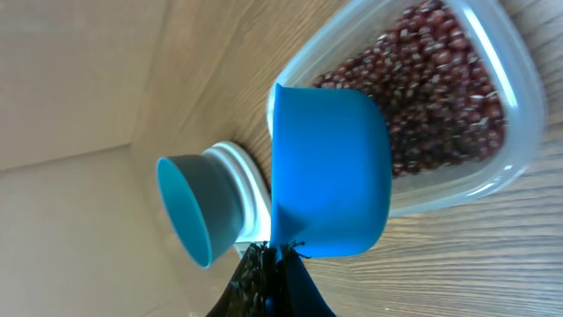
What depth would a depth sensor at the camera report for the point at column 135, row 214? Measure in metres.
1.063

At what distance from the camera does the point at column 135, row 64 appear? Measure in metres.
0.622

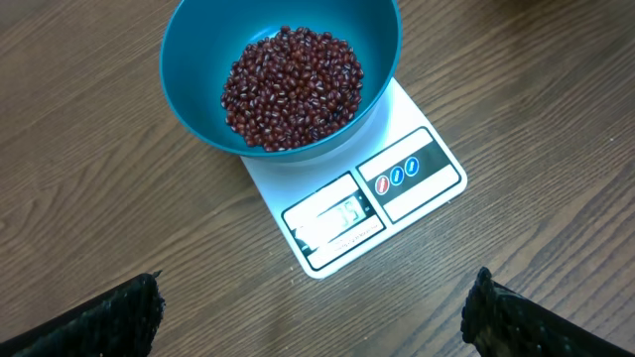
What depth would a depth sensor at the camera report for the point at column 222, row 196? Measure in metres.
0.300

At what distance from the camera does the point at column 569, row 327 appear? Measure in metres.
0.065

